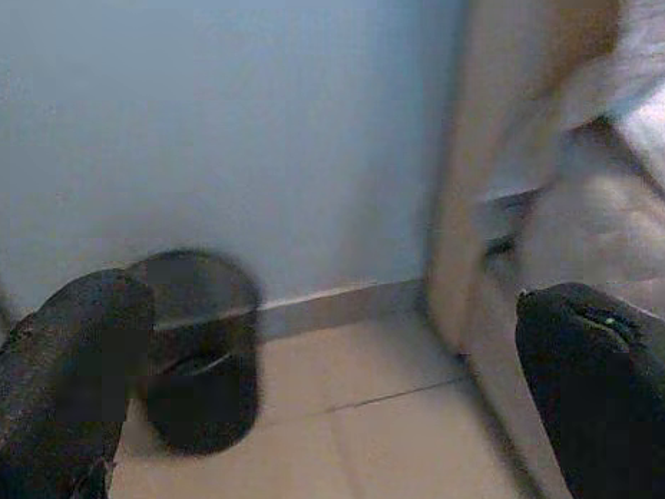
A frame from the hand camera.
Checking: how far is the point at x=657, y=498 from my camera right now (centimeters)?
about 6.9 cm
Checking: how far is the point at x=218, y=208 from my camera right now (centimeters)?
about 91.6 cm
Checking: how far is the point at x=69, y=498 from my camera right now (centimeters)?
about 6.7 cm
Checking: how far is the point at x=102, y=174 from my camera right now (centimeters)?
about 83.2 cm
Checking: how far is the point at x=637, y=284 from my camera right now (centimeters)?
about 61.6 cm
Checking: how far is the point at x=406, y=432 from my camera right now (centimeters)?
about 96.2 cm
